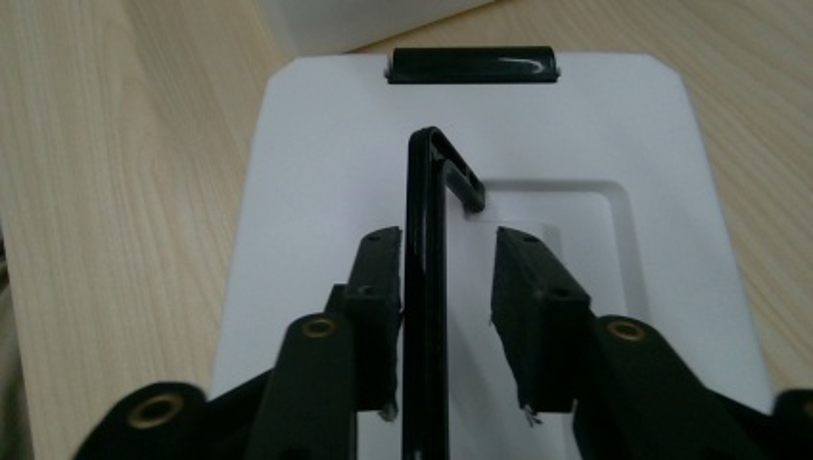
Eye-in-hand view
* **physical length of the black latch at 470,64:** 0.068 metres
